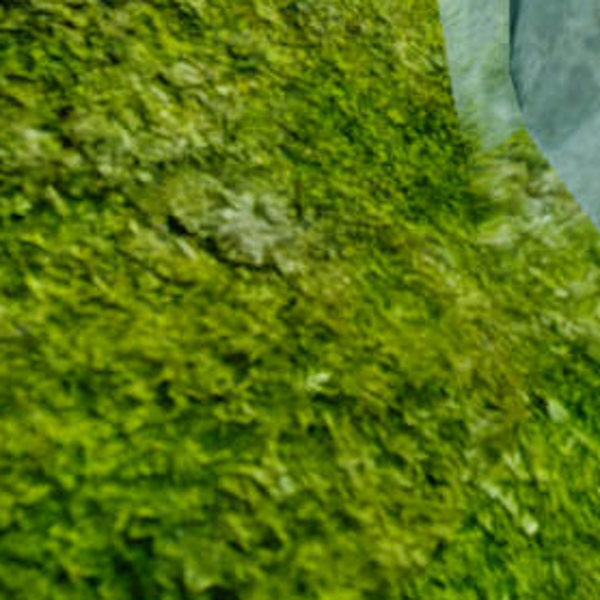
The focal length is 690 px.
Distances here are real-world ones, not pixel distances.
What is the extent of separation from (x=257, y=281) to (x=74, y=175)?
17cm

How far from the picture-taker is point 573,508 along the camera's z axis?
2.04 ft

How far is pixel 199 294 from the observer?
600 millimetres

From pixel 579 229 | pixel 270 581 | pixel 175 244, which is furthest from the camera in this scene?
pixel 579 229

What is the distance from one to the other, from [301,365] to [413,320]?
126 mm

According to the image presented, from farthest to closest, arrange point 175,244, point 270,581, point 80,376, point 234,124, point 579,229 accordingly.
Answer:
1. point 579,229
2. point 234,124
3. point 175,244
4. point 80,376
5. point 270,581

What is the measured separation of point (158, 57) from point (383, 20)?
0.28 meters

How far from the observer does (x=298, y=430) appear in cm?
57

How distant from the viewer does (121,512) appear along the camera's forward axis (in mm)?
536

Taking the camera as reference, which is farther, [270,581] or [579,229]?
[579,229]

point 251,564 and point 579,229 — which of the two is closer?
point 251,564

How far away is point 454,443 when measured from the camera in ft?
1.99

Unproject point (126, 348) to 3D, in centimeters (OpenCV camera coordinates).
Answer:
(-13, 3, 58)

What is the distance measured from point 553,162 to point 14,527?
593 millimetres

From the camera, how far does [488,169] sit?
0.75 meters

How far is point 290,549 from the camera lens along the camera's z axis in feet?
1.77

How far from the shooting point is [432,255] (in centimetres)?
70

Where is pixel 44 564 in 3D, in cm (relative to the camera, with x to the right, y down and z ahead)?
(-16, 17, 52)

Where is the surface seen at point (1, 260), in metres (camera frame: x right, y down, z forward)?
(-0.22, -0.04, 0.58)

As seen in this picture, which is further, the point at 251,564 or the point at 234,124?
the point at 234,124

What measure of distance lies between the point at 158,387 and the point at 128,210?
153mm

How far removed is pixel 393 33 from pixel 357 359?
1.37 feet

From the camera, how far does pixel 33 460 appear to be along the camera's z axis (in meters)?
0.54
